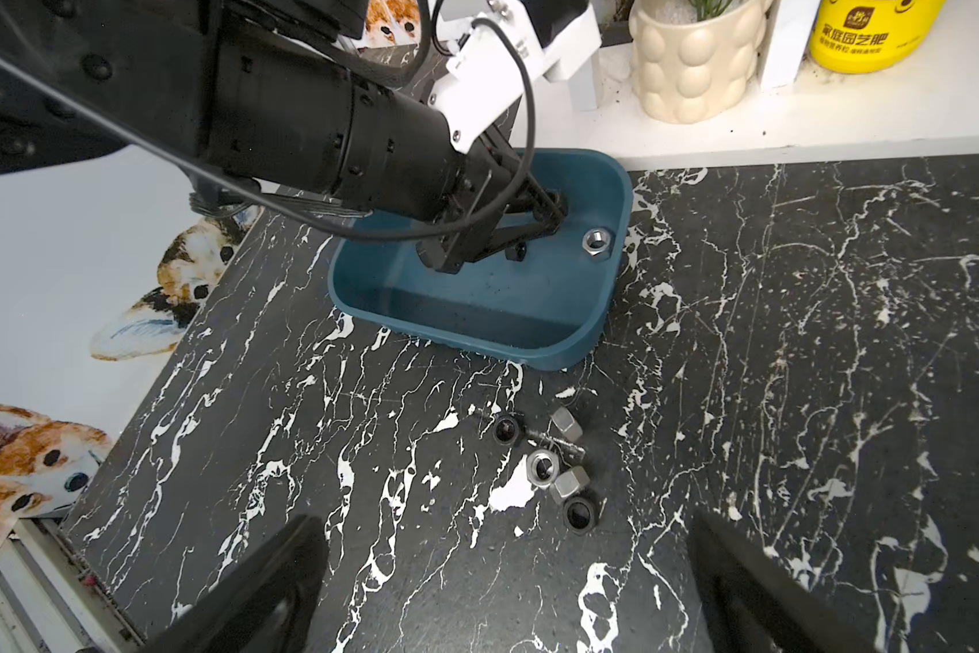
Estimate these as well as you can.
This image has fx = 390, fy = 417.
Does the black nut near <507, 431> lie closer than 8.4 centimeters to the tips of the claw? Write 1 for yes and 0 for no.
0
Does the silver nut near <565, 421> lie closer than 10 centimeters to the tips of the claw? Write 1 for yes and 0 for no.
0
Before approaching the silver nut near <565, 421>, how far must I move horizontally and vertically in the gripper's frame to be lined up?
right: 3.7 centimeters, down: 9.1 centimeters
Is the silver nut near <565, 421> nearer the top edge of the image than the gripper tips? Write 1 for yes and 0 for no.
1
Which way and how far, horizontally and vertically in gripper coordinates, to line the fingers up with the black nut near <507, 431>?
left: 0.3 centimeters, down: 12.1 centimeters
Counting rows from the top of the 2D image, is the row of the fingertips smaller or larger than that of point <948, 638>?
smaller
